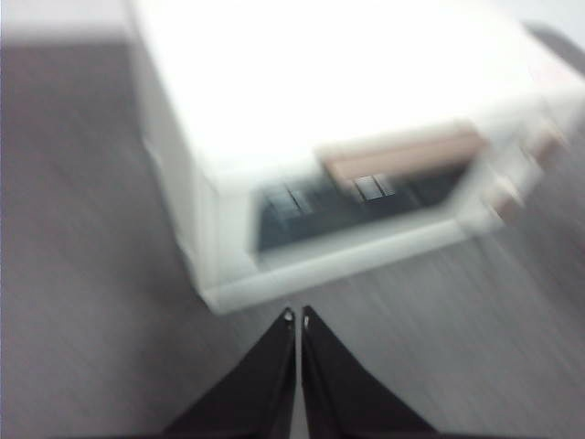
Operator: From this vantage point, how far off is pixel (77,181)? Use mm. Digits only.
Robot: 484
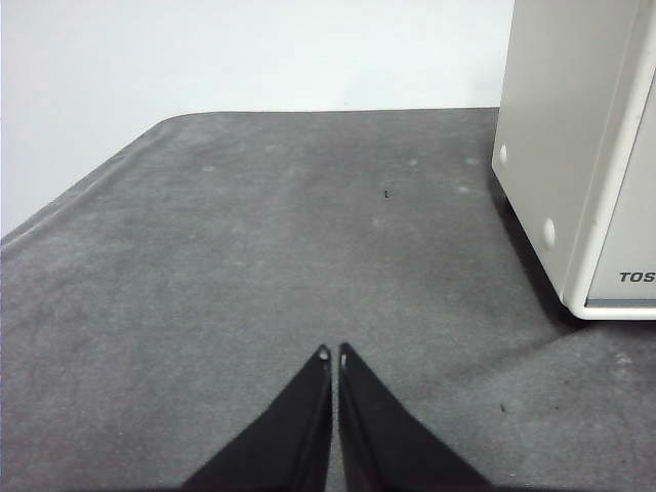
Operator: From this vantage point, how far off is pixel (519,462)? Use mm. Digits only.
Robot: 220
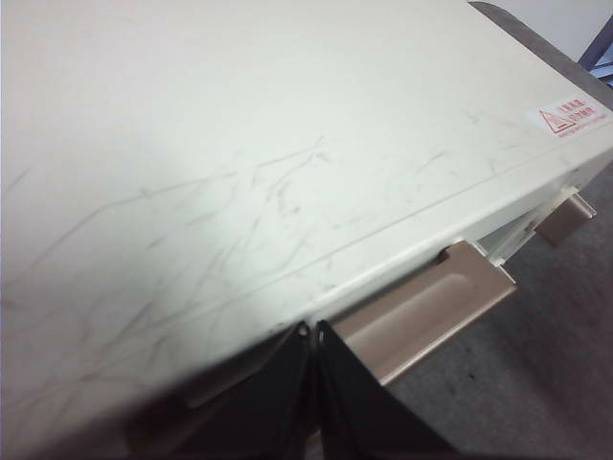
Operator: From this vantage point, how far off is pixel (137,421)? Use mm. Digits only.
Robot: 110
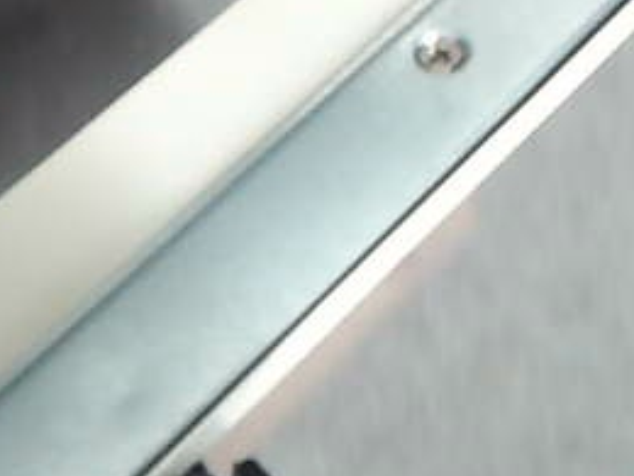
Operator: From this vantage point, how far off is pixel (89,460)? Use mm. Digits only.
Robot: 119
